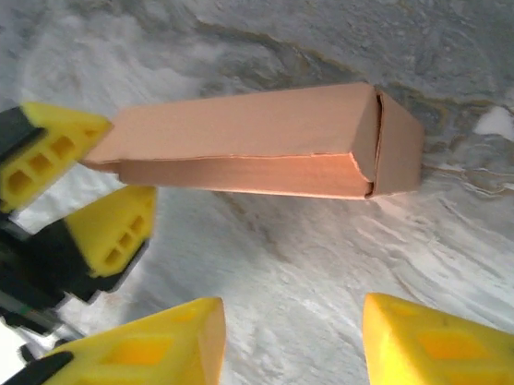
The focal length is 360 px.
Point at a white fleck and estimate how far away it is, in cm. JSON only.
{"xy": [496, 121], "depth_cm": 20.6}
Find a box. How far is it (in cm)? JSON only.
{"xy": [328, 141], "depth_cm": 11.9}
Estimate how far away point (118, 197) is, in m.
0.23
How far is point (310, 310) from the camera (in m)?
0.26
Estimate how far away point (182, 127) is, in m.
0.17
